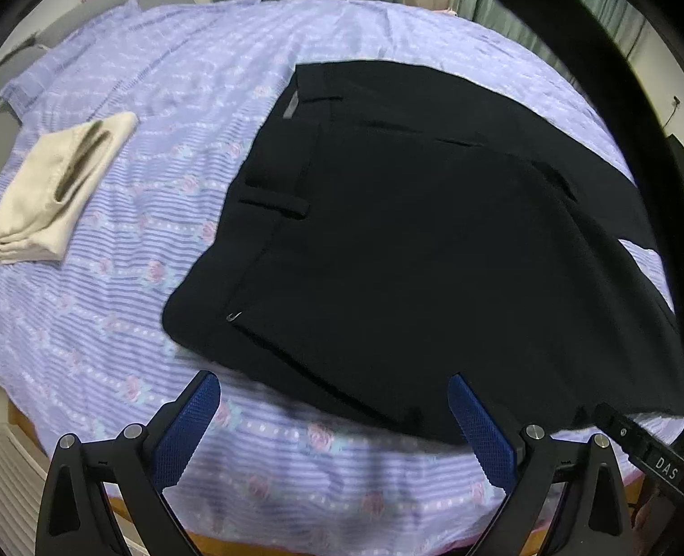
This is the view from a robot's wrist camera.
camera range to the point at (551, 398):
145 millimetres
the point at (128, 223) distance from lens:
207 millimetres
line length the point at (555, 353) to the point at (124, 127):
540 millimetres
